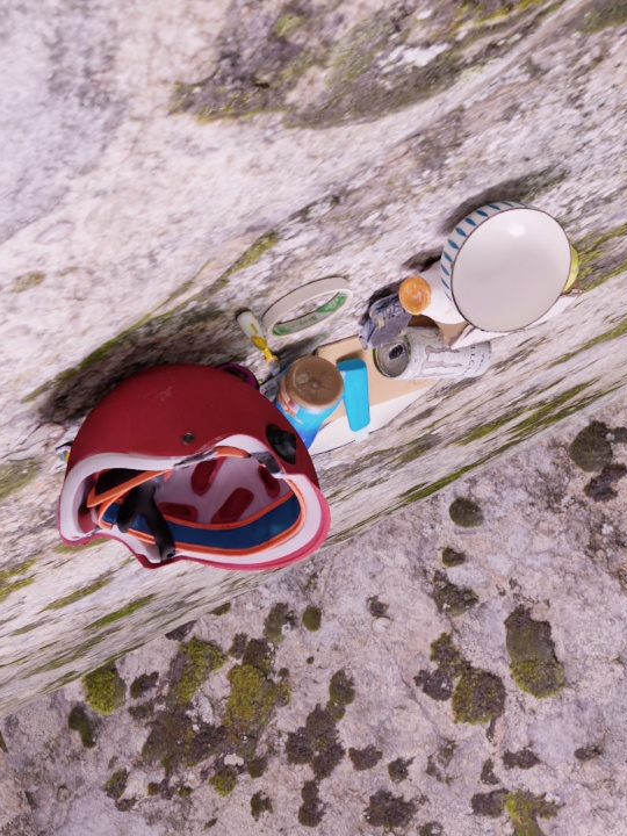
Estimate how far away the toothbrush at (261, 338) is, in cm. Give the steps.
Opposite edges: (240, 311), (280, 368)
Real size parallel to the image plane: about 6.5 cm
Apparent size = sqrt((280 - 240)^2 + (368 - 311)^2) = 70 px
Focal length: about 1070 px
Distance = focal length * real size / apparent size = 1070 * 6.5 / 70 = 99.4 cm
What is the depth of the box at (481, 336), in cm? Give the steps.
Opposite edges: (443, 336), (577, 302)
Real size parallel to the image plane: about 15.1 cm
Apparent size = sqrt((577 - 443)^2 + (336 - 302)^2) = 138 px
Distance = focal length * real size / apparent size = 1070 * 15.1 / 138 = 117.1 cm
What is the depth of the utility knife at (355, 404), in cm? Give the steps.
Opposite edges: (349, 358), (363, 439)
Real size parallel to the image plane: about 9.4 cm
Apparent size = sqrt((363 - 349)^2 + (439 - 358)^2) = 82 px
Distance = focal length * real size / apparent size = 1070 * 9.4 / 82 = 122.7 cm
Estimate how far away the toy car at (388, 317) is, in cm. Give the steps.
Opposite edges: (362, 345), (411, 313)
Real size parallel to the image plane: about 5.9 cm
Apparent size = sqrt((411 - 362)^2 + (345 - 313)^2) = 59 px
Distance = focal length * real size / apparent size = 1070 * 5.9 / 59 = 107.0 cm
